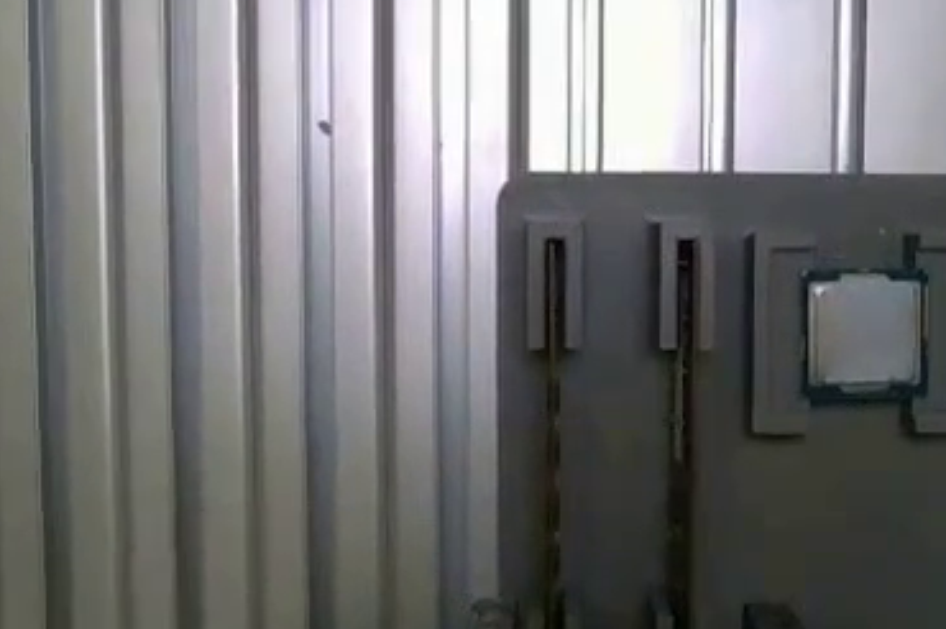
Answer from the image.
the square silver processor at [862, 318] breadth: 34 mm
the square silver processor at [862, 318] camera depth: 284 mm
